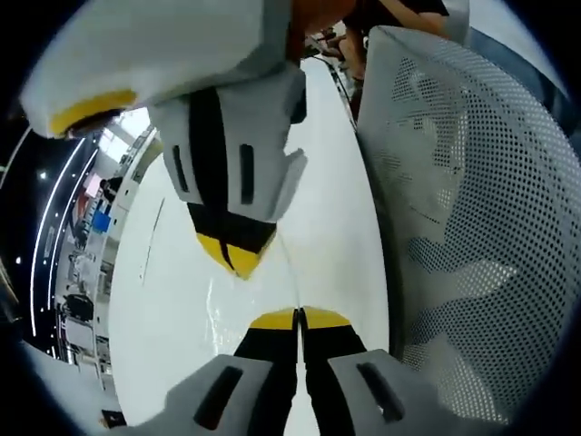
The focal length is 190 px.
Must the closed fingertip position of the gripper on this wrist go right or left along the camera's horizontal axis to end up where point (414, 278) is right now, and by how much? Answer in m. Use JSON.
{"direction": "right", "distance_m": 0.116}

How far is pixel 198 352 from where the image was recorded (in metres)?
0.234

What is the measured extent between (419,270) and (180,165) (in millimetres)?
201

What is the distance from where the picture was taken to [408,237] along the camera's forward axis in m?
0.169

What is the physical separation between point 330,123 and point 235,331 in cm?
36.4

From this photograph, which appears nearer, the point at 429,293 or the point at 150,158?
the point at 429,293

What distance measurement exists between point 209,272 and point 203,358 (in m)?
0.152

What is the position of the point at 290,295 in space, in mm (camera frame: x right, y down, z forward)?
(-7, 89, 214)

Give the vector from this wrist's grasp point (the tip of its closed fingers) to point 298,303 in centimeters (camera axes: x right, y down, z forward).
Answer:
(0.5, 4.5, 8.0)

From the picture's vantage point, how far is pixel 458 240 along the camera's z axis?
0.098 m

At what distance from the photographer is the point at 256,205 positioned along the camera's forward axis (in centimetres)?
8.2

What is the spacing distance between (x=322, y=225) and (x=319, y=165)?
0.097 meters

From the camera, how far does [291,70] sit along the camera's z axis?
0.047 metres

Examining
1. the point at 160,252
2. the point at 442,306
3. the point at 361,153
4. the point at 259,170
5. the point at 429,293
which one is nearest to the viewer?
the point at 259,170

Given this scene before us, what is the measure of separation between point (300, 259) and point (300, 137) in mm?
221

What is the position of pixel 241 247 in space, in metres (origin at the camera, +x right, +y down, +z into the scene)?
(-0.030, 0.015, 0.103)

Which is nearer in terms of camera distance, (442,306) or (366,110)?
(442,306)

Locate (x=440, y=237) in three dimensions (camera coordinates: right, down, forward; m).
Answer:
(0.115, 0.014, 0.120)

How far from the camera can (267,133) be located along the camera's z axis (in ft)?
0.203

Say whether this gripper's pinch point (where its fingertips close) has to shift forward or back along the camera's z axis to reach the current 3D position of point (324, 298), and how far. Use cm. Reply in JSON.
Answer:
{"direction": "forward", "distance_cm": 7.0}

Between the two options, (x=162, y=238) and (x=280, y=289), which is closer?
(x=280, y=289)

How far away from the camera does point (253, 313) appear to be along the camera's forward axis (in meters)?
0.224

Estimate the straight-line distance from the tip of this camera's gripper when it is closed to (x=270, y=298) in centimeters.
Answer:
11.3

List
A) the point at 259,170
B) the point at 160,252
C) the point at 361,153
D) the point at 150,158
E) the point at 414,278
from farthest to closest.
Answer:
the point at 150,158
the point at 160,252
the point at 361,153
the point at 414,278
the point at 259,170

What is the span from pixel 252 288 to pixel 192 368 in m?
0.211

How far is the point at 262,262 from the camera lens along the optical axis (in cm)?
25.1

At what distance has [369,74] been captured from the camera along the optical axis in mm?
176
